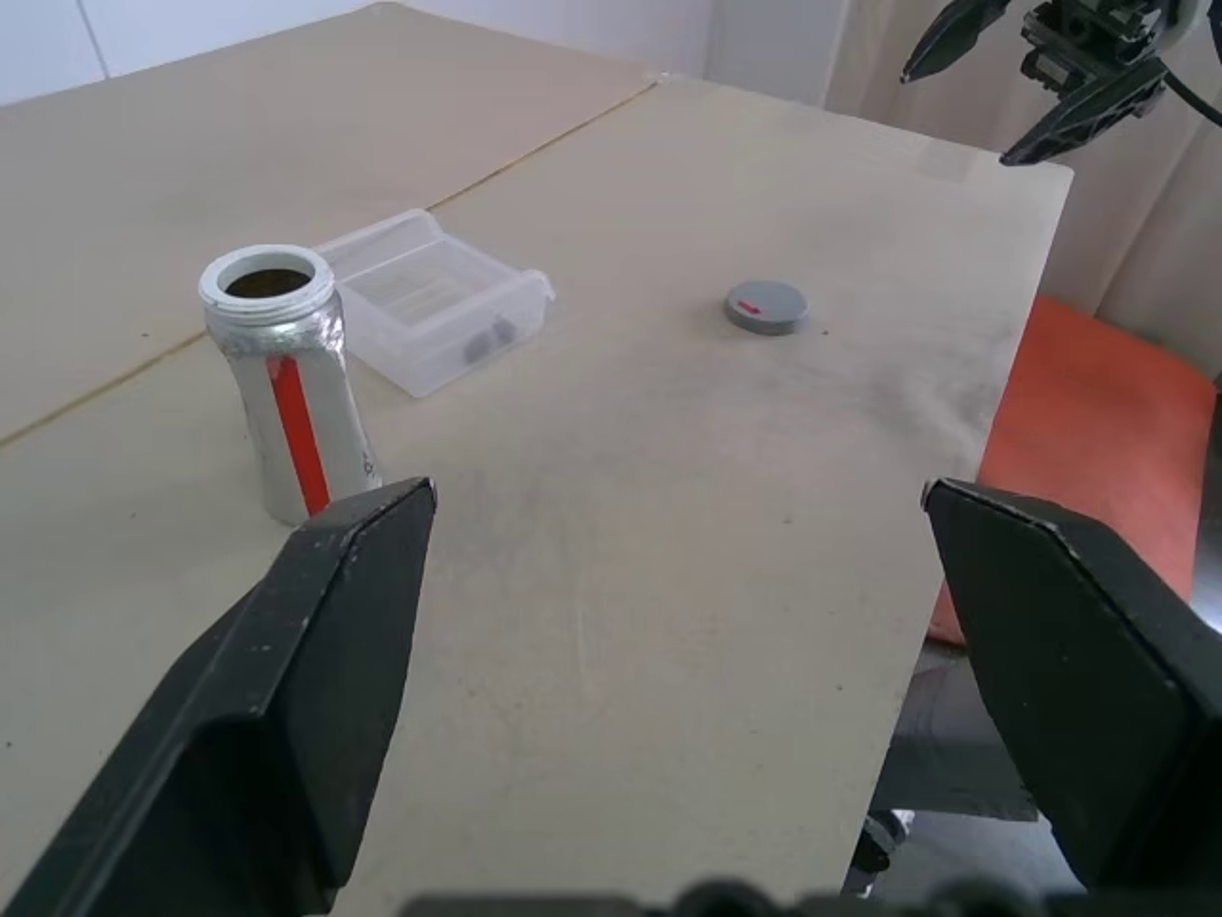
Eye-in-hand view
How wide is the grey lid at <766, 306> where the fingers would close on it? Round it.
2 inches

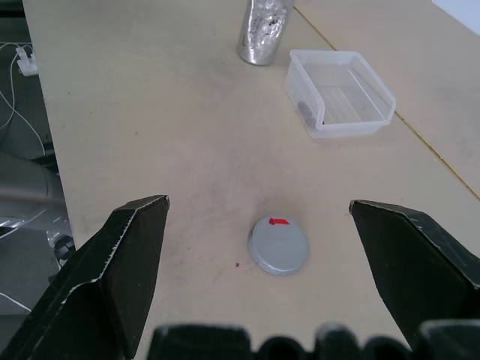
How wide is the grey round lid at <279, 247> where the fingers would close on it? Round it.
2 inches

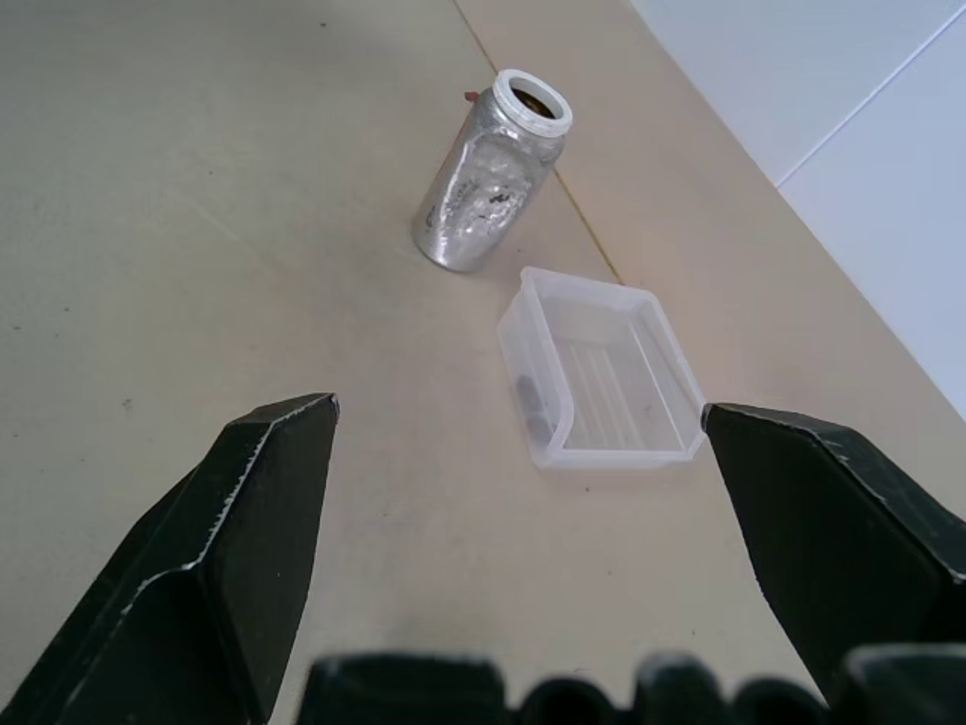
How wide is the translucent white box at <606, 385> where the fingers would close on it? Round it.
4 inches

